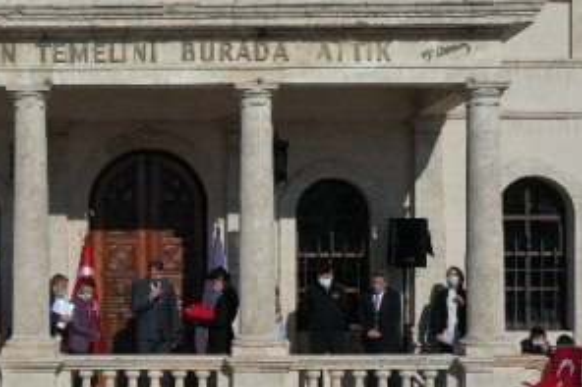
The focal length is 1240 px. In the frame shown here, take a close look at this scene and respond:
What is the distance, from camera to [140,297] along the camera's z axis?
1570cm

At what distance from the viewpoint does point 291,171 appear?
18.8m

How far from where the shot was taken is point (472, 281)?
50.1 feet

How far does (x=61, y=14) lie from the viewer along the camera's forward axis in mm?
14506

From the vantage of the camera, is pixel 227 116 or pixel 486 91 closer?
pixel 486 91

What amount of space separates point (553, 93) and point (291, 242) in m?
4.48

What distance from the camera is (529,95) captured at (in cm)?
1918

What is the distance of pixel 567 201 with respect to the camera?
19.3 meters

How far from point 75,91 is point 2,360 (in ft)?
14.9

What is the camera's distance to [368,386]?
648 inches

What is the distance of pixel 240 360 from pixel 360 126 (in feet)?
18.0

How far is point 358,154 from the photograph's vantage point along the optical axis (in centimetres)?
1892

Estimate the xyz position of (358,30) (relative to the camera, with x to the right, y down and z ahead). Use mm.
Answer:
(786, -1933, 15122)

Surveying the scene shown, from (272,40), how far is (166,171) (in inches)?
168

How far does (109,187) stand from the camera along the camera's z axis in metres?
18.6

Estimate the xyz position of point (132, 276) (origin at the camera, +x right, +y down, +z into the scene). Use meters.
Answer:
(-2.36, 1.23, 18.42)

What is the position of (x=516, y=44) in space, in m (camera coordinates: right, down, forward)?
(3.31, -2.21, 19.24)

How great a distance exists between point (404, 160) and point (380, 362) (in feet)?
15.7

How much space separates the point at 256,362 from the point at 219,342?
184 centimetres

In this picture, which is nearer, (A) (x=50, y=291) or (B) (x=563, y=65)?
(A) (x=50, y=291)

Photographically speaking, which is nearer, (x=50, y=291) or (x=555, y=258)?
(x=50, y=291)
